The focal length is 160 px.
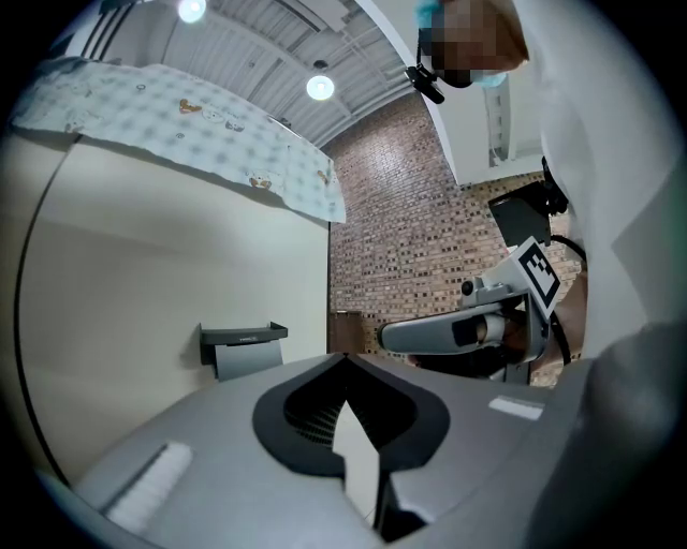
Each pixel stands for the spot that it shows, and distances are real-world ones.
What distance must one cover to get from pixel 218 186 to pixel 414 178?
2470 mm

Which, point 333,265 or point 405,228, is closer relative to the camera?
point 405,228

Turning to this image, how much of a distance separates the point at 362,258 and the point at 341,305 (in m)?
0.782

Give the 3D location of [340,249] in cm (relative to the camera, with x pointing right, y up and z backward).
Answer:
(-5.1, 41.0, -272.3)

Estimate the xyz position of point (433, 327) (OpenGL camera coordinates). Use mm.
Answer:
(70, -43, -114)

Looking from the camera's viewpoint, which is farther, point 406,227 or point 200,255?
point 406,227

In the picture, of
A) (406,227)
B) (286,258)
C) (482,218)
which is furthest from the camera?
(406,227)

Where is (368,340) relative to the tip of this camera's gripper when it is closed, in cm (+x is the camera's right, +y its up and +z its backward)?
(33.2, -86.4, -198.7)

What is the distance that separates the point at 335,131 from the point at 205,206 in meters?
4.991

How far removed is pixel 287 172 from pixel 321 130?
478.9 cm

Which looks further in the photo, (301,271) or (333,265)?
(333,265)

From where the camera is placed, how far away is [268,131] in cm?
45.7

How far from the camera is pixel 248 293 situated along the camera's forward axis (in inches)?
14.99

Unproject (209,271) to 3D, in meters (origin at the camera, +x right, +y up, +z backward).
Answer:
(-0.311, 0.004, -0.314)

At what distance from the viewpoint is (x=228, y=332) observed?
255 mm

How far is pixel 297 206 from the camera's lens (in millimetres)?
534

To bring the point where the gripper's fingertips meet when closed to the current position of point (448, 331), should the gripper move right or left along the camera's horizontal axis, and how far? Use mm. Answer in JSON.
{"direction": "right", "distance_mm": 72}

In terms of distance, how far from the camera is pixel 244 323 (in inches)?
14.11

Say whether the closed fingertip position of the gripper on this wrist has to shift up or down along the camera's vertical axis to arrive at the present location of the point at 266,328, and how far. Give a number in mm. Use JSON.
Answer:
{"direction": "down", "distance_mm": 83}

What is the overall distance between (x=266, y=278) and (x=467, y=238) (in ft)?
6.483

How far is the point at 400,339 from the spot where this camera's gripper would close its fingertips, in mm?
43

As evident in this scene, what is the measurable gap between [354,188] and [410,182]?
3.546 feet

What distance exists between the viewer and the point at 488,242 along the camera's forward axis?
1374mm

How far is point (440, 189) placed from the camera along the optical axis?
1.790 metres

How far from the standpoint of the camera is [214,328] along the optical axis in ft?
0.991

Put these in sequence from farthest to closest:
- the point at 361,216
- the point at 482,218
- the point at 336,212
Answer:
the point at 361,216 > the point at 482,218 > the point at 336,212

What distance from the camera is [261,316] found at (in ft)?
1.304
